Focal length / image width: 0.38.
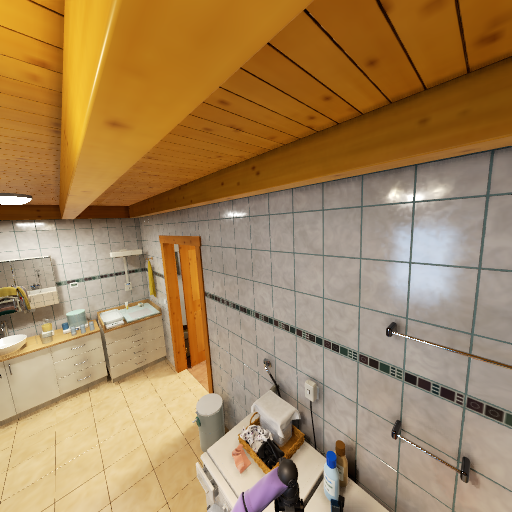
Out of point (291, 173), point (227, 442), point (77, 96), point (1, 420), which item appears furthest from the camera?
point (1, 420)

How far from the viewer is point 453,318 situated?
2.705 ft

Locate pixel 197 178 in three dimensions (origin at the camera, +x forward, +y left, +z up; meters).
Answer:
(1.801, 0.493, 0.653)

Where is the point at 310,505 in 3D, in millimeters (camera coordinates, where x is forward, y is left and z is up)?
(1072, -274, -1253)

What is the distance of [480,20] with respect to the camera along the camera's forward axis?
0.449 metres

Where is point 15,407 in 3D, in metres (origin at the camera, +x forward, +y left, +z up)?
(2.566, 2.889, -1.820)

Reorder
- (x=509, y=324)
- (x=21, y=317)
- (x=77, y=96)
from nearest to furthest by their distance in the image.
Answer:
(x=77, y=96) < (x=509, y=324) < (x=21, y=317)

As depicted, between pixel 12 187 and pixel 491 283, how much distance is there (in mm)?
3105

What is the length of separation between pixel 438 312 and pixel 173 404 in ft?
10.104

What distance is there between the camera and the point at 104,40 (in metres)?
0.226

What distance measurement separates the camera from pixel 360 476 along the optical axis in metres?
1.222

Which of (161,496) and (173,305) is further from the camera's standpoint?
(173,305)

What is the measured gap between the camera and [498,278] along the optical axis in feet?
2.375

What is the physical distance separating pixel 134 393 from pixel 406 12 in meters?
3.989

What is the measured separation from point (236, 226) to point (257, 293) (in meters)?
0.565

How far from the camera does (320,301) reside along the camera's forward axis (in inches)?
49.37

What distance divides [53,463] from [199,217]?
2817 millimetres

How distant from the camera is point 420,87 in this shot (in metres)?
0.675

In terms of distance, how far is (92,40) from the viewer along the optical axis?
261 mm

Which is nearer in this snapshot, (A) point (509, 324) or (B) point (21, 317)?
(A) point (509, 324)

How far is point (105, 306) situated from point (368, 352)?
12.863ft

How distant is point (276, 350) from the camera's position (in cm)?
159.6

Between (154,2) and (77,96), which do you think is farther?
(77,96)
